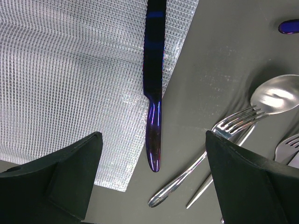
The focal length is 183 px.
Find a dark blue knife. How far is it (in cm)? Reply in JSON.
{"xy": [154, 70], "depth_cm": 17.5}
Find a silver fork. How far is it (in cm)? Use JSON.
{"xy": [233, 123], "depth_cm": 20.4}
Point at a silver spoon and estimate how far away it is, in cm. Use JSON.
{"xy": [278, 95], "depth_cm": 17.2}
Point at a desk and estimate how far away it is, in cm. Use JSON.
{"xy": [210, 56], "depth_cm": 17.4}
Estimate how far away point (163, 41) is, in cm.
16.5
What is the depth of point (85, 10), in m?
0.16
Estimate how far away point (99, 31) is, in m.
0.16
